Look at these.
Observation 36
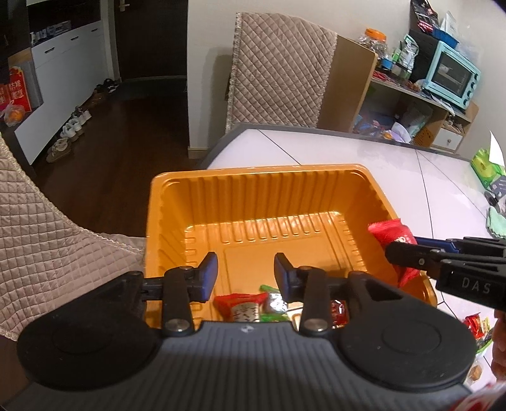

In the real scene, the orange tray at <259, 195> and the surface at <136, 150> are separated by 1.5 meters, point to point.
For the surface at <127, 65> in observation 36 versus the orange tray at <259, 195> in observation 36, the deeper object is the surface at <127, 65> in observation 36.
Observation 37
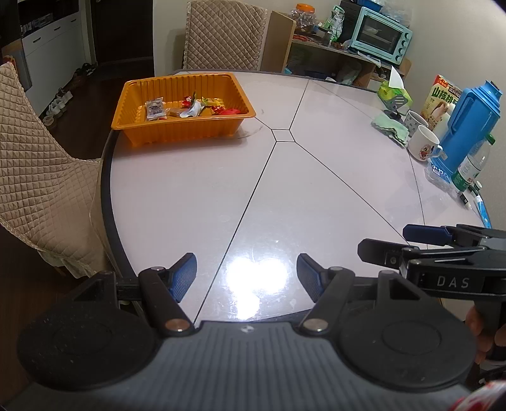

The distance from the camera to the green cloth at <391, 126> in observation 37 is 0.6 meters.
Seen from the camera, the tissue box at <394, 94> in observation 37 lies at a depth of 0.7 meters.
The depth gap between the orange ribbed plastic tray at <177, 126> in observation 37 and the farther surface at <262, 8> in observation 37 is 0.6 meters.
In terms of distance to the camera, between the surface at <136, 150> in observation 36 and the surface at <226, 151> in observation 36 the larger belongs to the surface at <136, 150> in observation 36.
